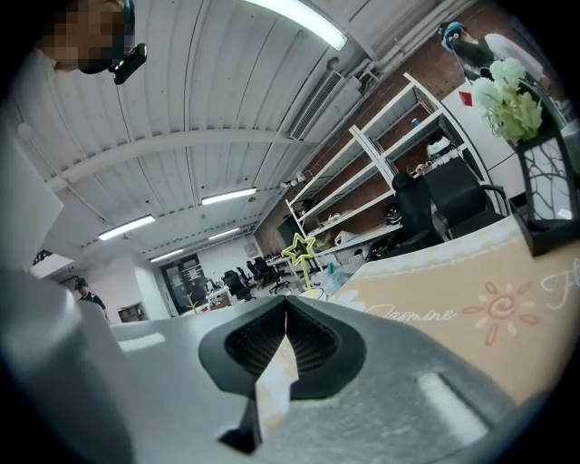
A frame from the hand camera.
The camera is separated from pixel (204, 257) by 450 centimetres.
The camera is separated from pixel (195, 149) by 166 centimetres.
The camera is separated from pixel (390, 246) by 168 centimetres.
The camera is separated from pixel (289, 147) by 267 centimetres.
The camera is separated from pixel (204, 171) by 218 centimetres.
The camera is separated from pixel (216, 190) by 289 centimetres.
